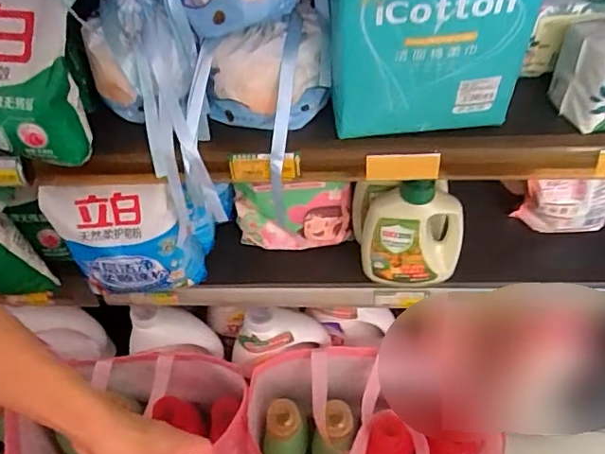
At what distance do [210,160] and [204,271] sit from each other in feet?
0.850

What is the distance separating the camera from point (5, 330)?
388mm

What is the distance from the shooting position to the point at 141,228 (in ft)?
2.461

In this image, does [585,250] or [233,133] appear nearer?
[233,133]

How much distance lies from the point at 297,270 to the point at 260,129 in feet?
0.965

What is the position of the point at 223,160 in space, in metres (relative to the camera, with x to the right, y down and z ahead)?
(-0.100, -0.085, 0.677)

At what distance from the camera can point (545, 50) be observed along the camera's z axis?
0.715 meters

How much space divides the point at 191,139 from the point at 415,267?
39.1 centimetres

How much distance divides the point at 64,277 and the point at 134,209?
0.269 metres

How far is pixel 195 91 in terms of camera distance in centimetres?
64.9

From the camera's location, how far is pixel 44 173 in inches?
27.43

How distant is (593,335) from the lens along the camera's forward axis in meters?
0.922

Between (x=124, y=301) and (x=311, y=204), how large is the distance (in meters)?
0.358

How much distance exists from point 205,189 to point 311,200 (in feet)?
0.703

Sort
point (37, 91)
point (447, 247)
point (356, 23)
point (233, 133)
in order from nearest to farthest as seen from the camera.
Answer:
point (356, 23) → point (37, 91) → point (233, 133) → point (447, 247)

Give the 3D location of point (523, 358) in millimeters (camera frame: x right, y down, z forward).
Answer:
(400, 239, 987)

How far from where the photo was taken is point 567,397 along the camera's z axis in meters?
0.979

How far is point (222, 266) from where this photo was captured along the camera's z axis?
0.907 m

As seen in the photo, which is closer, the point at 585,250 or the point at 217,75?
the point at 217,75

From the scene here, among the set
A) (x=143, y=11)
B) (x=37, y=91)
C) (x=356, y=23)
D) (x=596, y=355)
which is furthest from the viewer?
(x=596, y=355)

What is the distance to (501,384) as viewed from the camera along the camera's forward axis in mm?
1017

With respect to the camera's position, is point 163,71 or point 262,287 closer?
point 163,71

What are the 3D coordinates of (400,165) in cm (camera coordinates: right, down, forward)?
(12.1, -7.7, 66.7)
